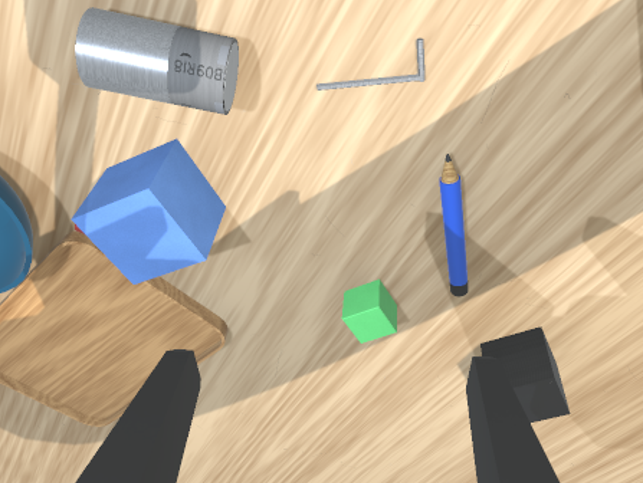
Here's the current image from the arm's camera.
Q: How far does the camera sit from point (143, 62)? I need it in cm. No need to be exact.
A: 25 centimetres
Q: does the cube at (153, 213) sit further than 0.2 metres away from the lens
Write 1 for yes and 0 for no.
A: 1
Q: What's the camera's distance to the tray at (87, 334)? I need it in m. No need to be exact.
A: 0.41 metres
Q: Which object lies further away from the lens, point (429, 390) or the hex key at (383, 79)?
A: point (429, 390)
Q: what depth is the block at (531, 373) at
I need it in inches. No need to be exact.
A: 14 inches
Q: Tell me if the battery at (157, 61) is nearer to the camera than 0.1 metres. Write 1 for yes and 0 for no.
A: 0
